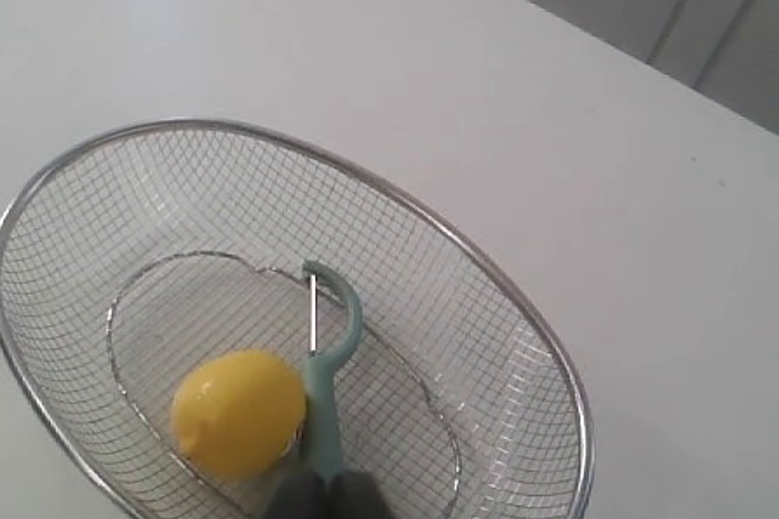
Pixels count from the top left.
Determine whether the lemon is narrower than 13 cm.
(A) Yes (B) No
(A)
